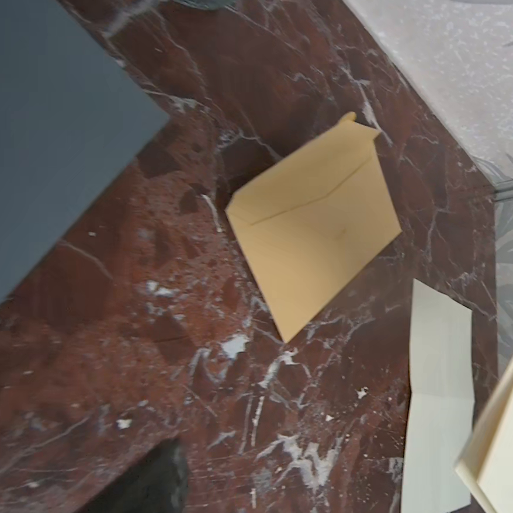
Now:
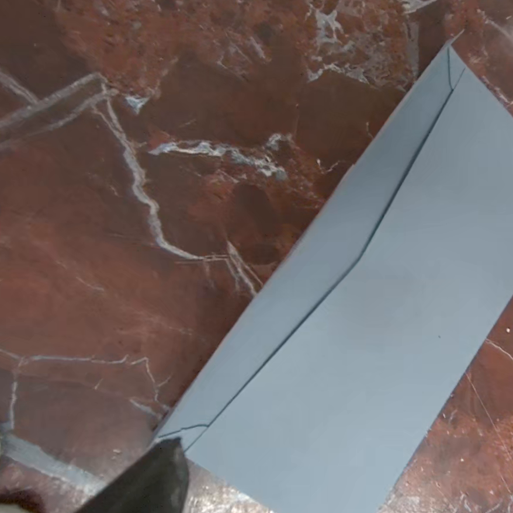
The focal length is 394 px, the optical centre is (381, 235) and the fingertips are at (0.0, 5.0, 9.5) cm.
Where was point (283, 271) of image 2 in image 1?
out of view
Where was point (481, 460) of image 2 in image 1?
[59, 370]
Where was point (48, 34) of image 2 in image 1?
out of view
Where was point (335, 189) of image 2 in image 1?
out of view
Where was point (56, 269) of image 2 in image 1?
out of view
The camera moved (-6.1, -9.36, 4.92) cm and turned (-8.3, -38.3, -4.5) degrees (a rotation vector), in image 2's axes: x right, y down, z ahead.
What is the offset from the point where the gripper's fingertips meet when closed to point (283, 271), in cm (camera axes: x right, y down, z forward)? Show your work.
Match in image 1: out of view, so can't triangulate
Depth by eye: about 18.0 cm
Right of the camera = (x - centre x) * depth / focal length = (283 - 381) * 18.0 / 394 = -4.5 cm
Down from the camera = (y - centre y) * depth / focal length = (271 - 235) * 18.0 / 394 = 1.6 cm
Offset = (right, down, depth) - fingertips = (-4.5, 1.6, 18.0) - (0.0, 5.0, 9.5) = (-4.5, -3.4, 8.5) cm
If I closed now, would that point be between the fingertips? no
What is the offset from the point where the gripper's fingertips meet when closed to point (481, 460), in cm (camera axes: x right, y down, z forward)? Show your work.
Match in image 1: (59, 370)
Lens distortion: small
Without the rotation = (59, 370) rotated by (8.3, 38.3, 4.5) degrees = (373, 274)
Disparity in y = 274 - 460 = -186 px
Pixels from centre = 274 - 235 = 39 px
Depth = (focal length * move down - pixels from centre * move ahead) / disparity = (394 * (-9.36) - 39 * 4.92) / (-186) = (-3687.84 - 191.88) / (-186) = -3879.72 / (-186) = 20.9 cm
Right of the camera: about 5.3 cm
Down from the camera: about 11.2 cm
Offset = (right, down, depth) - fingertips = (5.3, 11.2, 20.9) - (0.0, 5.0, 9.5) = (5.3, 6.2, 11.4) cm
If I closed now, would that point be between the fingertips? no
